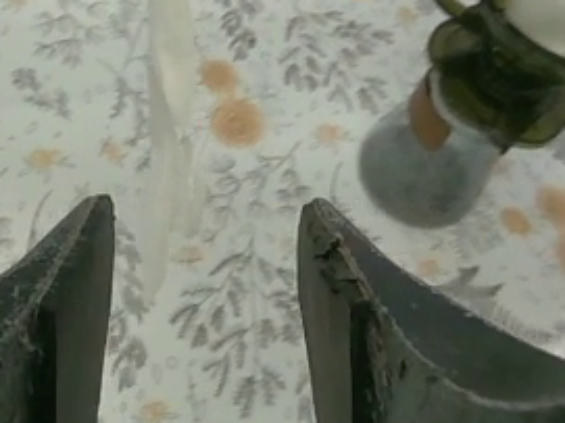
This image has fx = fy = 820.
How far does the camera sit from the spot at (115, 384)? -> Approx. 47.9 centimetres
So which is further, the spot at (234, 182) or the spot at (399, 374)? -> The spot at (234, 182)
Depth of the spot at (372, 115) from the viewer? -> Approx. 60.9 centimetres
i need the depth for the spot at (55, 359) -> Approx. 9.2 centimetres
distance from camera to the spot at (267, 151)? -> Approx. 57.2 centimetres
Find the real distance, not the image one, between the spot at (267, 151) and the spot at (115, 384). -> Approx. 19.0 centimetres
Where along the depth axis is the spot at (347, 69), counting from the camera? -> Approx. 62.1 centimetres
